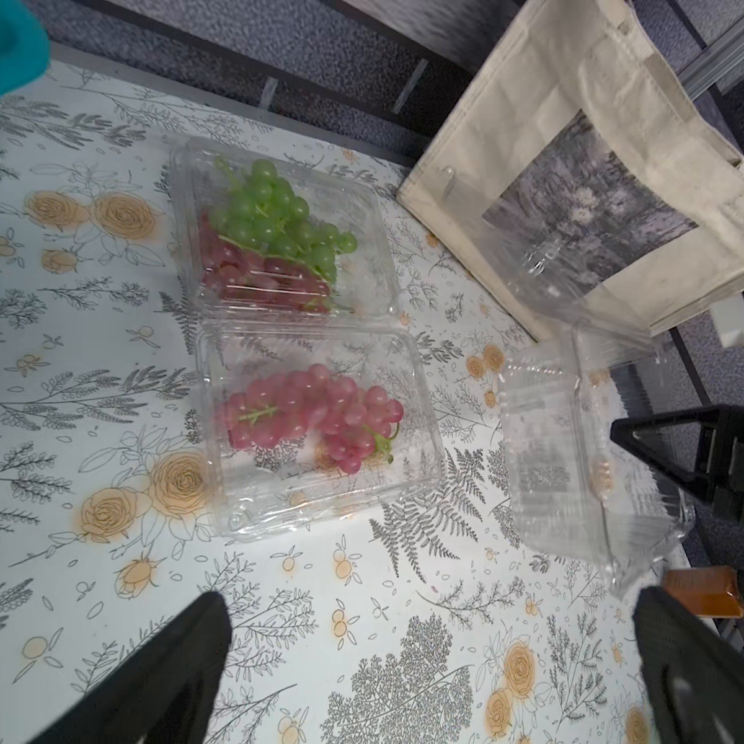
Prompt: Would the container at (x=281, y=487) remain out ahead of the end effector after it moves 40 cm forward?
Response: No.

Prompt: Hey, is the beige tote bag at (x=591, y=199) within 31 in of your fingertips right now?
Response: Yes.

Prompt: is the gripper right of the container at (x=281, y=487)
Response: Yes.

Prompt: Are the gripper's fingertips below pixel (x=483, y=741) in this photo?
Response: No.

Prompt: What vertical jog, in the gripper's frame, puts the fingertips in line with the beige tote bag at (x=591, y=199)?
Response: Up 4.0 cm.

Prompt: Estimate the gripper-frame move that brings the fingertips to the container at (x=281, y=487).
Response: Left 10.8 cm, down 12.7 cm, forward 18.0 cm.

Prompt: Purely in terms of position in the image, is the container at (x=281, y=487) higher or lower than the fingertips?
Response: Higher.

